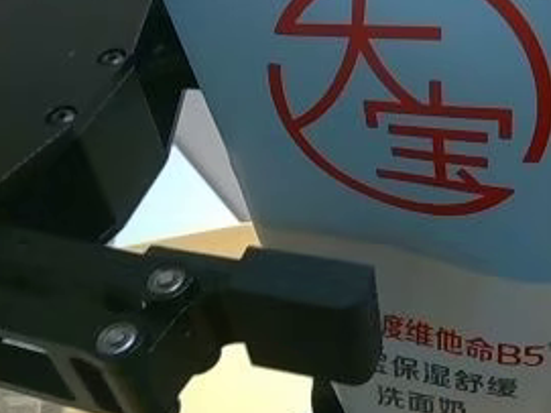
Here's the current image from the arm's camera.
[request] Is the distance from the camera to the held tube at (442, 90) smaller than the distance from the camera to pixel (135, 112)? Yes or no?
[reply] Yes.
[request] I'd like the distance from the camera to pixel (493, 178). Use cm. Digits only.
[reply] 10.8
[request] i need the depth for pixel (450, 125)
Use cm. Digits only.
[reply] 10.5
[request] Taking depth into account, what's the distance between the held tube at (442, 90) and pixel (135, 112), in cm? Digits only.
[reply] 6.2
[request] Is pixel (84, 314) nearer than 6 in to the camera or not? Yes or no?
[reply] Yes.
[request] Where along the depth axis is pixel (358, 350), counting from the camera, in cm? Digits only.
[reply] 11.7
